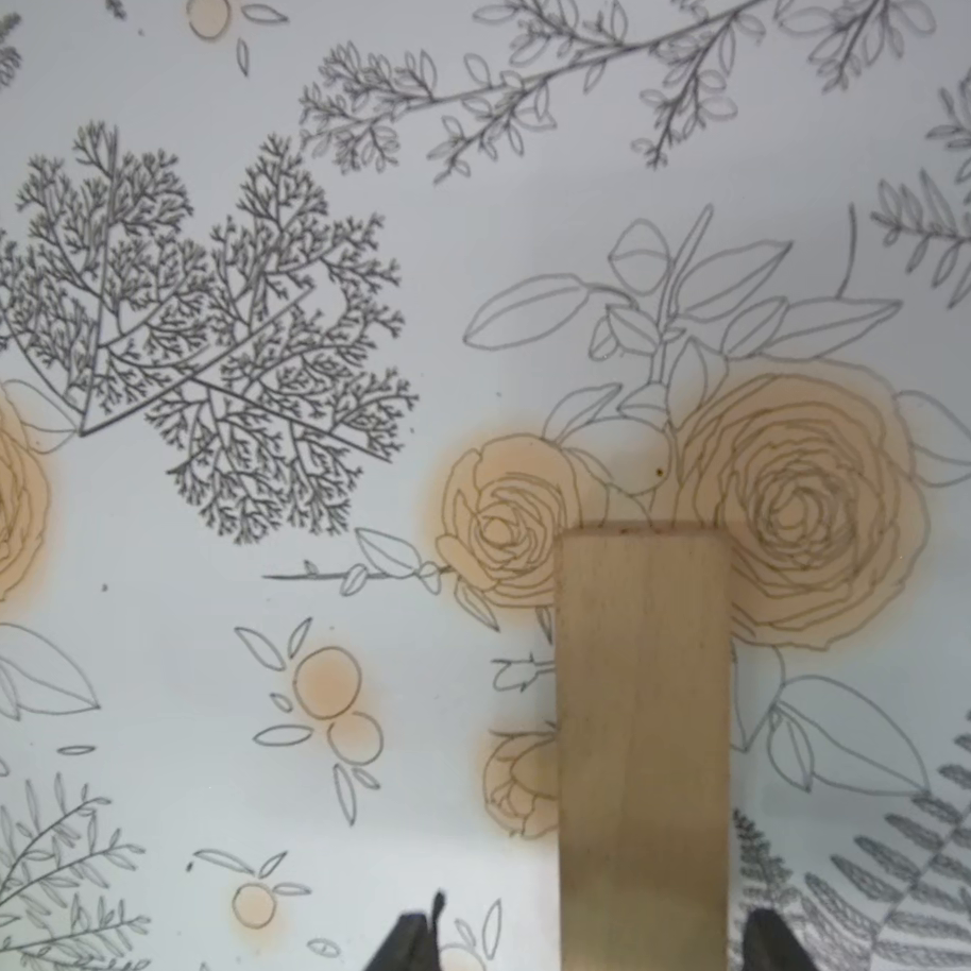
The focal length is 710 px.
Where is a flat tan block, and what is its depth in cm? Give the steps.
Location: (641, 785)
Edge pixels: (557, 806), (730, 806)
Apparent size = 730 - 557 = 173 px
Actual size ≈ 2.5 cm
Depth = focal length · actual size / apparent size = 710 · 2.5 / 173 = 10.3 cm
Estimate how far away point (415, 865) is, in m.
0.125
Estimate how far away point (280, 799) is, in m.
0.128
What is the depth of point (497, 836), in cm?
12.2
